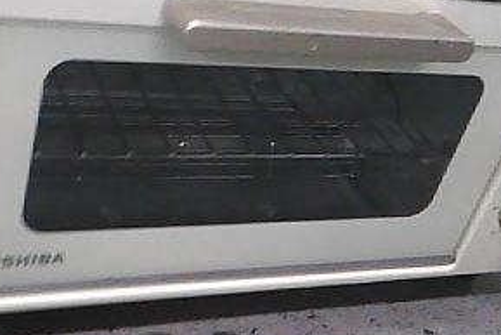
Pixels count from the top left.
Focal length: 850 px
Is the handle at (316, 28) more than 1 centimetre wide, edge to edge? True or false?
True
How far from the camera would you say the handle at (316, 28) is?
339 millimetres
